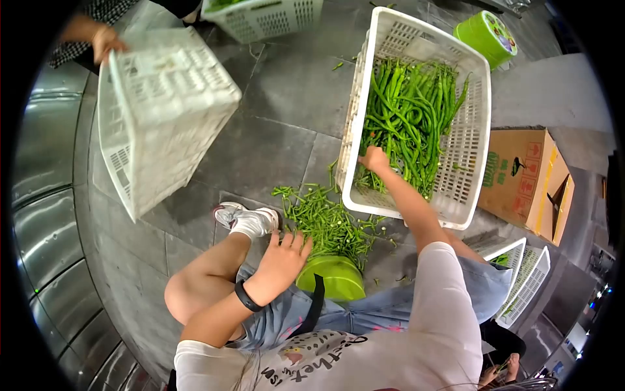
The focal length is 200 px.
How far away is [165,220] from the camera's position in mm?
747

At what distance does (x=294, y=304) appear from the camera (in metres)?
0.428

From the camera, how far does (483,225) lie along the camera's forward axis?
748 mm

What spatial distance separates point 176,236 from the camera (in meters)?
0.781

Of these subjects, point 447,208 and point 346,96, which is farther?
point 346,96

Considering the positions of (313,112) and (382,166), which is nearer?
(382,166)

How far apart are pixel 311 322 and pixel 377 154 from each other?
0.456m

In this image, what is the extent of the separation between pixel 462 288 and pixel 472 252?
35.4cm

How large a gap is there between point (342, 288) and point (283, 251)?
345 millimetres

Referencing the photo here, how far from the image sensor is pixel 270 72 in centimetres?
60.4

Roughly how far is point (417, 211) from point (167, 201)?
936mm

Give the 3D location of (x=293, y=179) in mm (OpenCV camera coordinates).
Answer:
(-83, -77, 702)

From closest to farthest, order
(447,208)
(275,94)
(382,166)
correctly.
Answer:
(382,166), (447,208), (275,94)

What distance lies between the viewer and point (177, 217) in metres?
0.738

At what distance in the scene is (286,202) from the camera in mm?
721

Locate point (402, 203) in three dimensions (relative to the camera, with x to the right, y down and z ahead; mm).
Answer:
(181, 4, 398)

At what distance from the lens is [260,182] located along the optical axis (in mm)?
703

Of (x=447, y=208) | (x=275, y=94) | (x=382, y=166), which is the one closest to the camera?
(x=382, y=166)

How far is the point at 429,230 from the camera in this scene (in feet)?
1.065

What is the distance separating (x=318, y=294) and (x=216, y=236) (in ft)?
1.700

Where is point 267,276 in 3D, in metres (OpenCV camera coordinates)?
(-0.081, 0.123, 0.302)

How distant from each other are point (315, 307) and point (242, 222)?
1.138 ft
